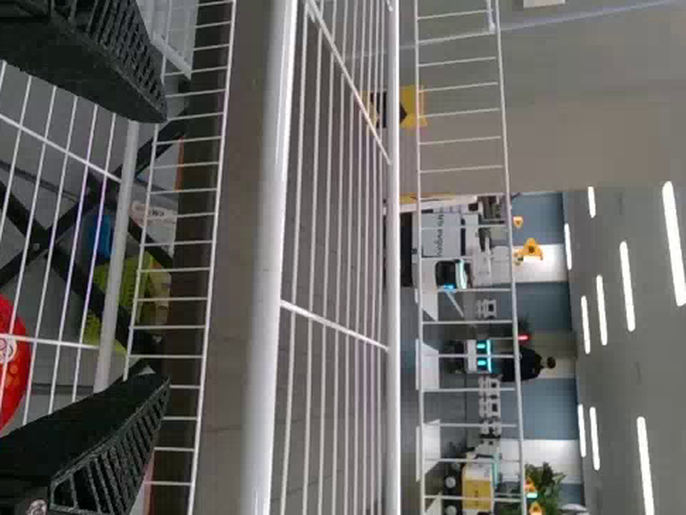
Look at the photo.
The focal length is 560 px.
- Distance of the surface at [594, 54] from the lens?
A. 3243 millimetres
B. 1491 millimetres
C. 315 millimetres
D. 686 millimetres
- B.
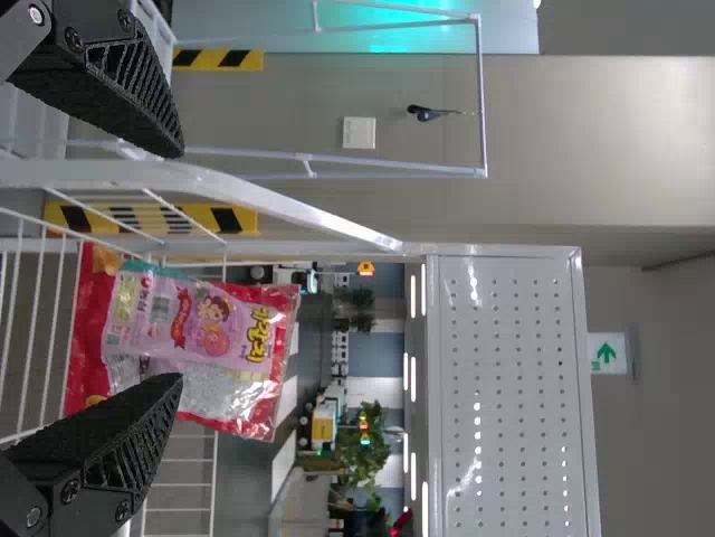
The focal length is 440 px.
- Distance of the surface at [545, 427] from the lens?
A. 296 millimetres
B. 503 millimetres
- B.
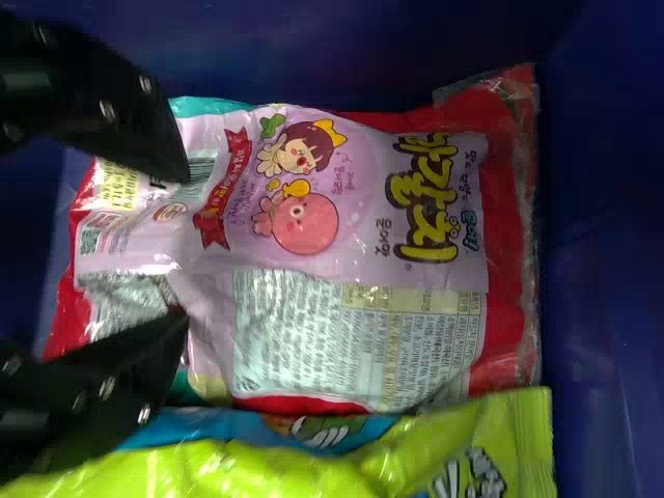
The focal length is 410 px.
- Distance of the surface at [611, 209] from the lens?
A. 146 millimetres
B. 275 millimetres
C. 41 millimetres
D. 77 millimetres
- A.
